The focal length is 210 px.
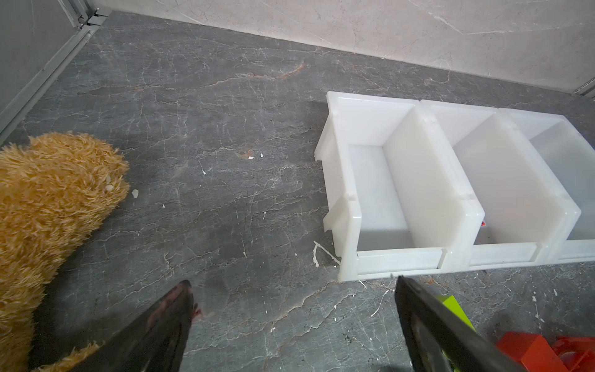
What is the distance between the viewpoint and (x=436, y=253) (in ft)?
0.67

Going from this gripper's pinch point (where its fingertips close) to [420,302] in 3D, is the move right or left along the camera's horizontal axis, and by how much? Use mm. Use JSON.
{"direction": "right", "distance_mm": 46}

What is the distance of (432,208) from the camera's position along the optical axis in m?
0.22

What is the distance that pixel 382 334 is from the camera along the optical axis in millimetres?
202

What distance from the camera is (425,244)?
232 millimetres

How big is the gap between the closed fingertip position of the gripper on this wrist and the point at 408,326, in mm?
47

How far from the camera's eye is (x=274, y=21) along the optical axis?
407 millimetres

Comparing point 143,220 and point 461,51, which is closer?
point 143,220

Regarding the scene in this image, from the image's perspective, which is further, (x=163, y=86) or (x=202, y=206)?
(x=163, y=86)

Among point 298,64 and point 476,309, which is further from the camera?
point 298,64

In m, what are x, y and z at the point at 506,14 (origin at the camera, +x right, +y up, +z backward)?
(0.402, 0.295, -0.397)

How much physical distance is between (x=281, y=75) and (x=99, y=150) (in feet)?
0.90

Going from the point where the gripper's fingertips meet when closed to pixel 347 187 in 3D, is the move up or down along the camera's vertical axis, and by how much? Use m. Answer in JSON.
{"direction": "up", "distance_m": 0.043}

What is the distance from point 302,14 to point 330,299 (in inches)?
17.71

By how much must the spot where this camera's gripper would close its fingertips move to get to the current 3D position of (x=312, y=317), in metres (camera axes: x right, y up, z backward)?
(0.015, -0.074, -0.103)

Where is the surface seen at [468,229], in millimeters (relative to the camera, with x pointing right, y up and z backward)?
(160, -45, -194)

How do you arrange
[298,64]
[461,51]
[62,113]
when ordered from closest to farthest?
1. [62,113]
2. [298,64]
3. [461,51]

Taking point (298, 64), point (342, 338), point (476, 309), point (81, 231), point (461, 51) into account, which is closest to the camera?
point (81, 231)

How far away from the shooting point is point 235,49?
1.212 ft

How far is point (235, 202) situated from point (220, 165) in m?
0.05

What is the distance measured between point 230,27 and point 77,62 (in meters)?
0.24

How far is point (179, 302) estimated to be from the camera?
0.09 meters

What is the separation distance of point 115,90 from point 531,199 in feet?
1.75

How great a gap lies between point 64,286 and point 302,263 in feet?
0.69

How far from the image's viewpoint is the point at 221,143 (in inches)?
10.75

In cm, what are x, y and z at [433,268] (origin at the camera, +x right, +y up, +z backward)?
(13.7, -8.4, -20.9)

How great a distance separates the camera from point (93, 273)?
186 millimetres
